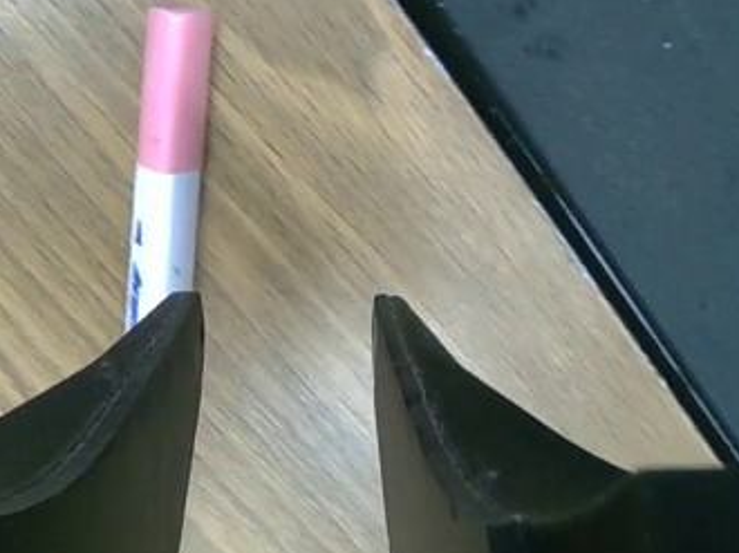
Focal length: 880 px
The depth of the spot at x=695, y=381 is 20.3 cm.
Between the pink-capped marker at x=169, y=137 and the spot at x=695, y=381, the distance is 12.8 cm.
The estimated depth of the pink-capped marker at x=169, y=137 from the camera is 16.5 cm.
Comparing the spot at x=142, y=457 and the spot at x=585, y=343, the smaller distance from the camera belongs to the spot at x=142, y=457.
